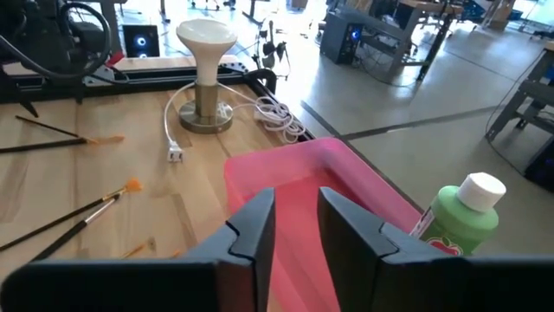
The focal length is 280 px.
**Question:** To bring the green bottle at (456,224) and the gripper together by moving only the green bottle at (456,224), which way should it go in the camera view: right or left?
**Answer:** left

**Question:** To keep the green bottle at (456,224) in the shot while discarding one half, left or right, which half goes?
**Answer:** left

